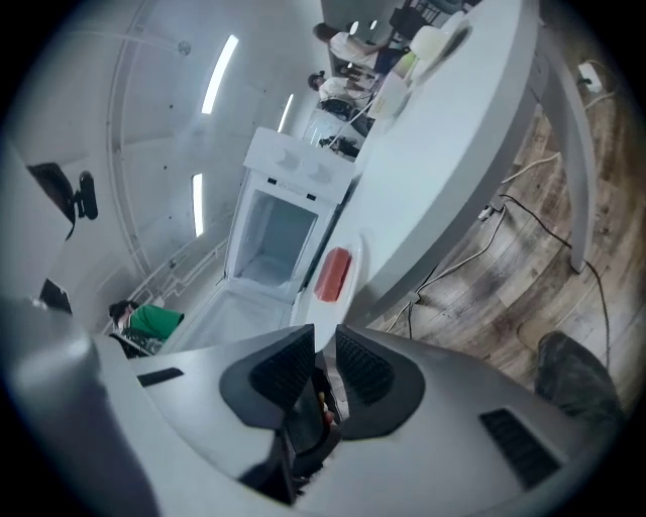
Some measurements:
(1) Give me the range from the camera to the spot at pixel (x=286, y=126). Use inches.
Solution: The spot at pixel (x=286, y=126) is at a depth of 172.3 inches.
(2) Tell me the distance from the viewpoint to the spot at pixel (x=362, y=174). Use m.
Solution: Looking through the camera, the spot at pixel (x=362, y=174) is about 0.314 metres away.
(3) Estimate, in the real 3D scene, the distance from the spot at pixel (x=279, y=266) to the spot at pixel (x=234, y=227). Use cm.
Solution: The spot at pixel (x=279, y=266) and the spot at pixel (x=234, y=227) sit about 29.7 centimetres from each other.
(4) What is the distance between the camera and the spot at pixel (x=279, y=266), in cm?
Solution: The spot at pixel (x=279, y=266) is at a depth of 63.6 centimetres.
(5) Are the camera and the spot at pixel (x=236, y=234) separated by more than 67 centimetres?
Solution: no
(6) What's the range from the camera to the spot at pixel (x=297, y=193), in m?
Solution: Measured from the camera, the spot at pixel (x=297, y=193) is 0.347 metres away.
